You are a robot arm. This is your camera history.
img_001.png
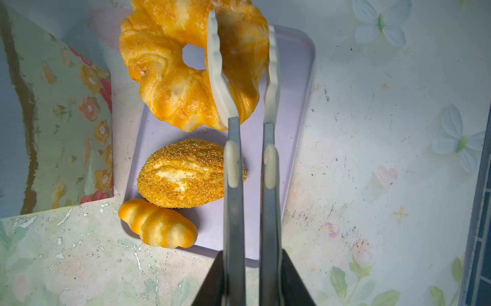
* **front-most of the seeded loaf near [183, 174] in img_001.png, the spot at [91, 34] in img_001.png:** seeded loaf near [183, 174] in img_001.png
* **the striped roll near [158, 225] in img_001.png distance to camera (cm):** 26.3
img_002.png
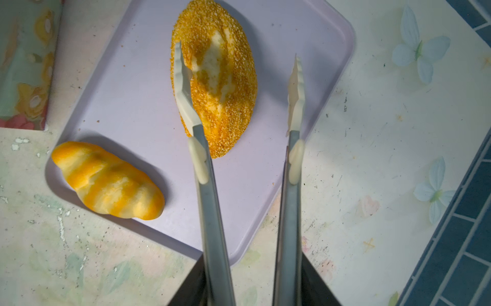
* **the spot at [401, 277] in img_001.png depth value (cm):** 29.9
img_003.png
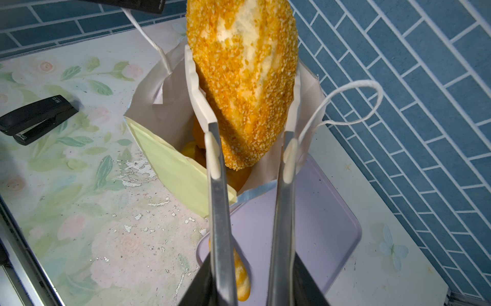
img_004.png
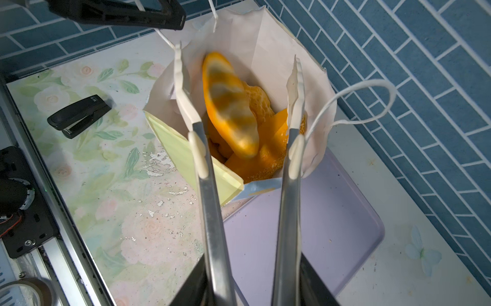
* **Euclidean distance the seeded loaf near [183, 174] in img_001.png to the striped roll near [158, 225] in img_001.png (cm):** 8.7
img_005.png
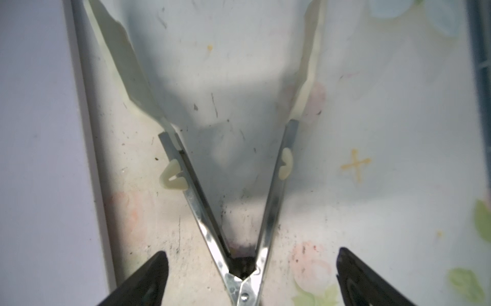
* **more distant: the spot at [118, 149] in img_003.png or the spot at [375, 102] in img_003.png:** spot at [375, 102] in img_003.png
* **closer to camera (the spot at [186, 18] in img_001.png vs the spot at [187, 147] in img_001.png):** spot at [186, 18] in img_001.png
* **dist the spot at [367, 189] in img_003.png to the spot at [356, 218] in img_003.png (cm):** 11.8
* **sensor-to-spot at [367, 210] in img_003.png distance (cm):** 53.0
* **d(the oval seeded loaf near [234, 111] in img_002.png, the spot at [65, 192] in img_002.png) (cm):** 23.2
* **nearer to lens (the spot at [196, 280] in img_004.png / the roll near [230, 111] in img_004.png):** spot at [196, 280] in img_004.png
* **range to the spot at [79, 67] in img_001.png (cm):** 25.3
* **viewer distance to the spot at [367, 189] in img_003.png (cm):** 55.7
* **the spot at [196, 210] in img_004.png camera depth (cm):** 39.2
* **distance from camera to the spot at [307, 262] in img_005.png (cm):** 14.6
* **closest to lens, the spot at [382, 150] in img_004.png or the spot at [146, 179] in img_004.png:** spot at [146, 179] in img_004.png
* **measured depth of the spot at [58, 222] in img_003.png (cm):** 30.9
